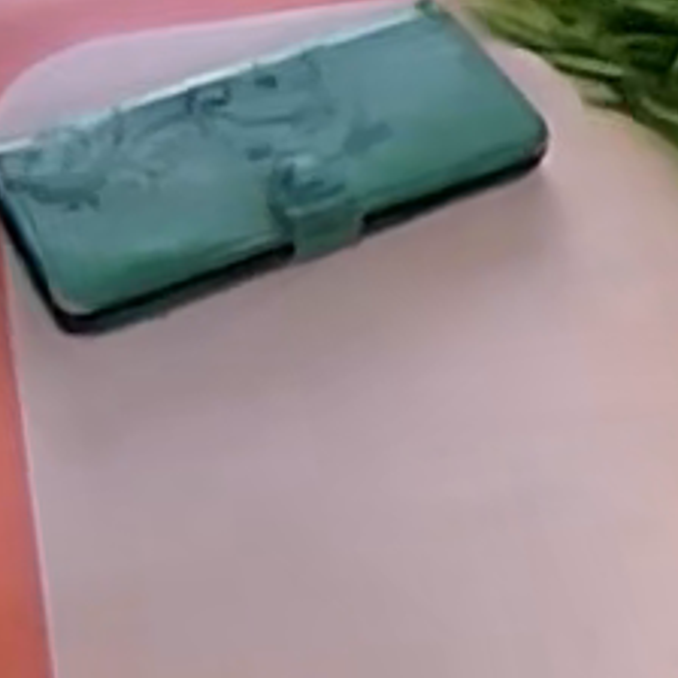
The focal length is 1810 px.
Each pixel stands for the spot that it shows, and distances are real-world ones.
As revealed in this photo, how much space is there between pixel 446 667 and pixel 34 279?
0.156 metres

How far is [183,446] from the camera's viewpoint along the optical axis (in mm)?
498

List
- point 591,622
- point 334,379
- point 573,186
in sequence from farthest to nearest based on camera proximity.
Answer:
point 573,186 > point 334,379 > point 591,622

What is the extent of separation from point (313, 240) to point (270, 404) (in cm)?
5.2

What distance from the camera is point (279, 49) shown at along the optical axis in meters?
0.580

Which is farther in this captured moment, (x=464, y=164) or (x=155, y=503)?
(x=464, y=164)

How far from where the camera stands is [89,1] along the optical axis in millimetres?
617

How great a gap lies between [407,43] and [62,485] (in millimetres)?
188

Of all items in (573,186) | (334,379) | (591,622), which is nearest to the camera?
(591,622)

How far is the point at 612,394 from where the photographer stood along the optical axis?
50.9cm

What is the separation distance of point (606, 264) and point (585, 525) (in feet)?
0.305

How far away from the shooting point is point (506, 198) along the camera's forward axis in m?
0.554

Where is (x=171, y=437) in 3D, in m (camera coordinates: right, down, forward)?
(-0.046, 0.027, 0.501)

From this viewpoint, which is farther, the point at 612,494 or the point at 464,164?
the point at 464,164

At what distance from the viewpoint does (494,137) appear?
1.791ft

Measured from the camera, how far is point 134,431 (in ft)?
1.641

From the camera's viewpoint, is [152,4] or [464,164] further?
[152,4]

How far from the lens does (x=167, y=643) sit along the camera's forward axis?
1.500 ft

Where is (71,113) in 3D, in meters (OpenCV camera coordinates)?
(-0.083, -0.070, 0.553)

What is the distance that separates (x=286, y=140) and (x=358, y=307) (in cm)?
5.8

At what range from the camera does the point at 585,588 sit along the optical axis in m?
0.468

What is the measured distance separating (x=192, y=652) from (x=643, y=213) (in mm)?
200

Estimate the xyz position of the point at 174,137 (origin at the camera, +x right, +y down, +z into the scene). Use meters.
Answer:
(-0.050, -0.061, 0.544)
